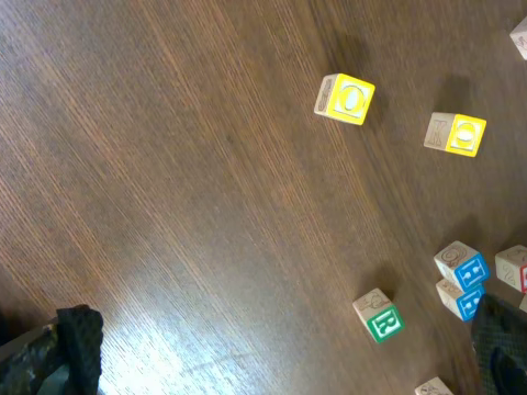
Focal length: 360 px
- Determine the physical width of the yellow-faced cube seen at (345, 97).
- 39 millimeters
- What distance separates the yellow-faced cube seen at (345, 97) from the camera?
- 257 millimeters
